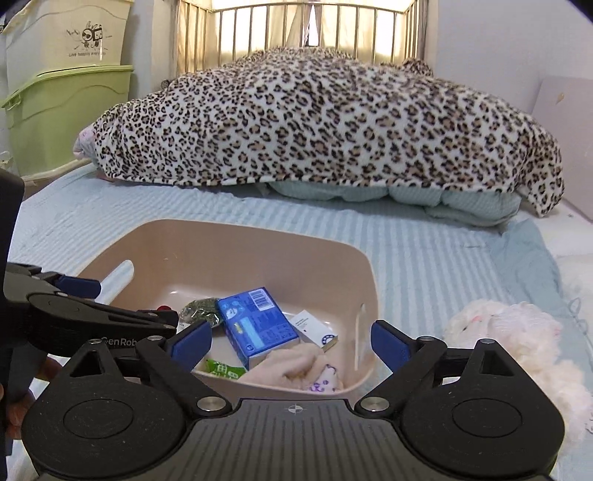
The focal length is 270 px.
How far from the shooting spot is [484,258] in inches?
19.12

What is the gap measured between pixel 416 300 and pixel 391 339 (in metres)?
0.307

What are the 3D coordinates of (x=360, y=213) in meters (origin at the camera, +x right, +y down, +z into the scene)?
(0.152, -0.108, 0.626)

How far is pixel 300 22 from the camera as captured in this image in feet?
4.378

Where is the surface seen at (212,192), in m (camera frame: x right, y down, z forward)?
(-0.208, -0.169, 0.668)

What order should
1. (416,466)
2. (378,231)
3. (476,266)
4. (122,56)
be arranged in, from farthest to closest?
(122,56) → (378,231) → (476,266) → (416,466)

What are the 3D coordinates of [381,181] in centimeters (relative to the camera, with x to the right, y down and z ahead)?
(19.4, -17.5, 57.9)

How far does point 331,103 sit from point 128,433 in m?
0.628

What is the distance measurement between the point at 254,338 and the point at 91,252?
15.51 inches

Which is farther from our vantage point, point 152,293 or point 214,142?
point 214,142

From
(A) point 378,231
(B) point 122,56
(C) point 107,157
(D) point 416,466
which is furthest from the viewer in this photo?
(B) point 122,56

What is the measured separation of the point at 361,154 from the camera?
55.6 centimetres

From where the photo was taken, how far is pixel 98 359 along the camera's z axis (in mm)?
71

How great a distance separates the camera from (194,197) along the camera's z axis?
25.58 inches

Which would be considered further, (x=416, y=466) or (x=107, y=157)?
(x=107, y=157)

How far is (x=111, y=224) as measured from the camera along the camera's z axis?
52.6 cm

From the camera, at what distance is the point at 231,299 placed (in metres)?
0.329

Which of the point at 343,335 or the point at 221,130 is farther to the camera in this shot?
the point at 221,130

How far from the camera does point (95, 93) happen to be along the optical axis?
0.857 m

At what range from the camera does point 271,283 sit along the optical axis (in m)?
0.353

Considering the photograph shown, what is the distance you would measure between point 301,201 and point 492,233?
49.9cm

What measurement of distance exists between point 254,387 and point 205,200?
56.8cm

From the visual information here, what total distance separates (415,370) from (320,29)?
2.002 m
